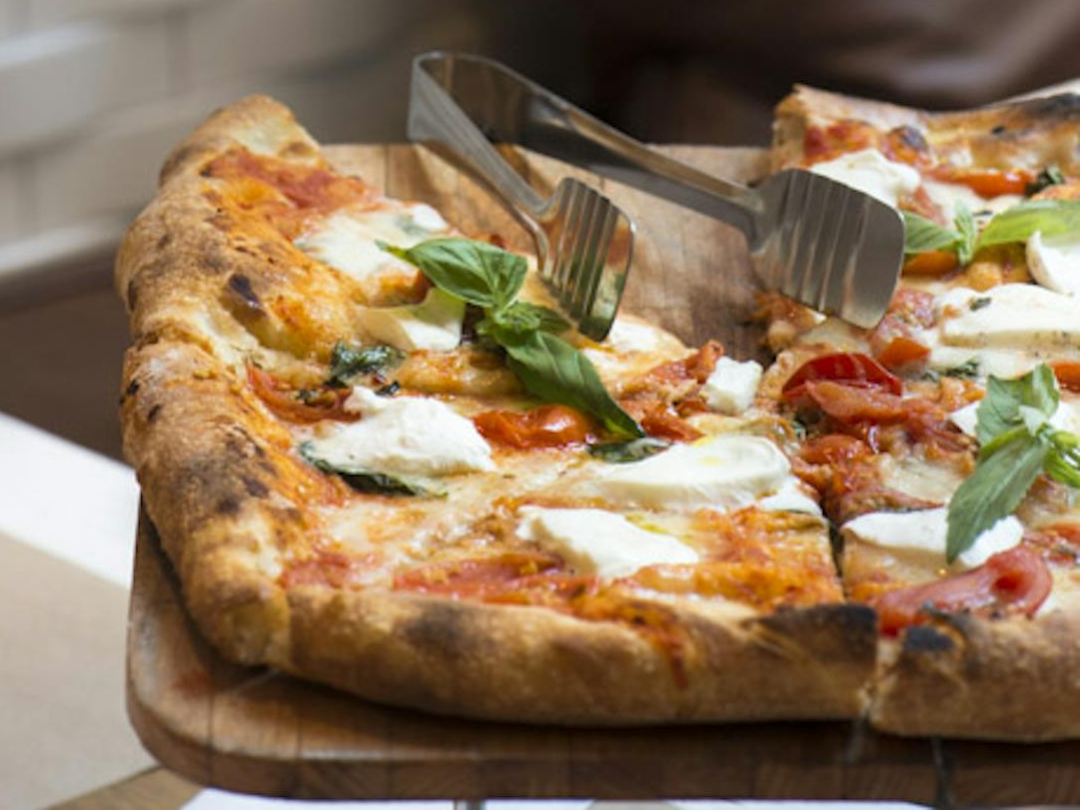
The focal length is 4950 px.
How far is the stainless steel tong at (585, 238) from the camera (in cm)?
161.2
